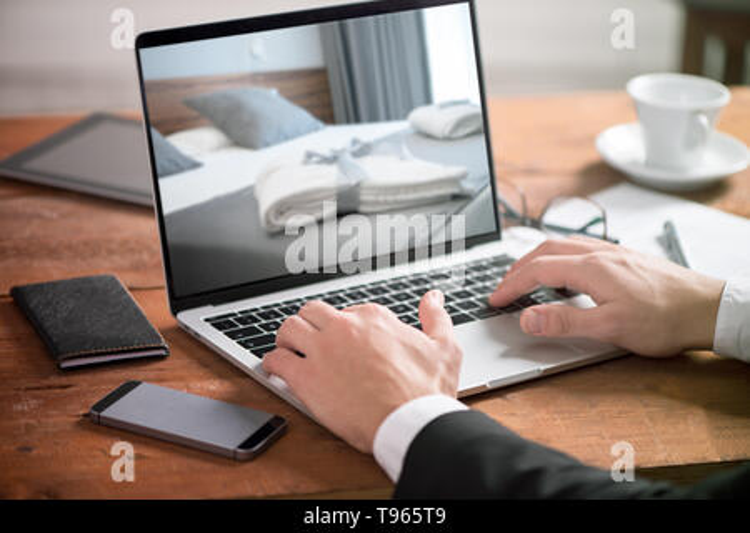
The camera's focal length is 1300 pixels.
the smartphone seen at <189, 420> to the eyeglasses seen at <554, 214> straight line	17.3 in
the smartphone length estimate	4.8 in
farther from viewpoint the laptop keyboard vs the smartphone	the laptop keyboard
longest side of the laptop keyboard	10.7 in
